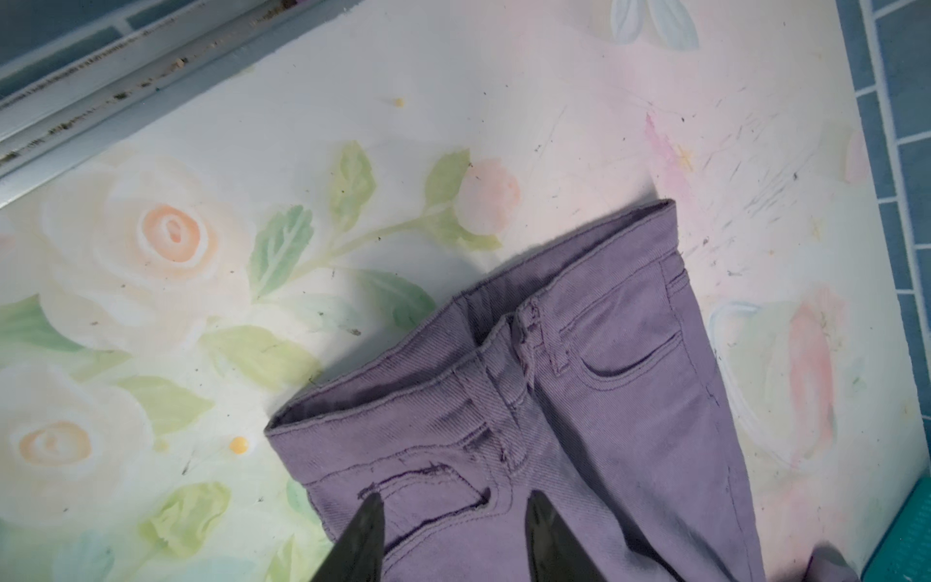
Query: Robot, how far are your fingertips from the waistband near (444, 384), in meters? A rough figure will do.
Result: Estimated at 0.08 m.
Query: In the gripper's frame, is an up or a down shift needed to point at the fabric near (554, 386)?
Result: Shift down.
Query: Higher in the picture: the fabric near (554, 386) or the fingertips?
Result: In the picture, the fabric near (554, 386) appears higher than the fingertips.
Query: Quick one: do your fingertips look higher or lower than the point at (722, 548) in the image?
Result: In the image, the fingertips appear higher than the point at (722, 548).
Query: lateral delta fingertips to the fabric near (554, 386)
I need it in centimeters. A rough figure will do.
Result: From here, 7 cm to the right.
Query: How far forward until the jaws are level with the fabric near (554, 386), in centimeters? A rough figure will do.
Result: Roughly 11 cm ahead of the tips.
